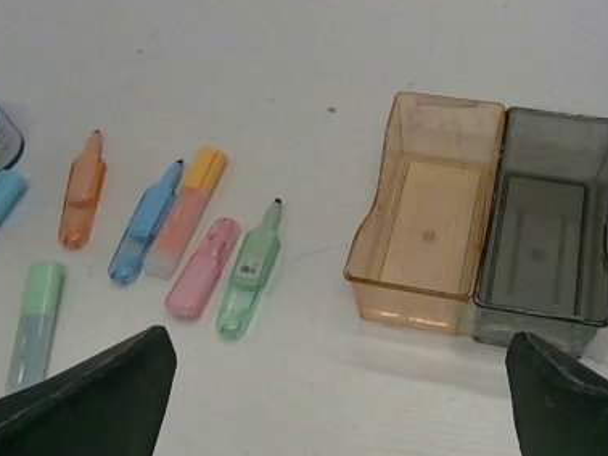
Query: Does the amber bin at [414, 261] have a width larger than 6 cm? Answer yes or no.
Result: yes
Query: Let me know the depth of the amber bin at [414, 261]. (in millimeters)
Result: Looks like 469 mm.
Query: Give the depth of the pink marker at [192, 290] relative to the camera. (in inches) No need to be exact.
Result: Approximately 18 in.
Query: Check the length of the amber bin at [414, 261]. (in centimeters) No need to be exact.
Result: Approximately 17 cm.
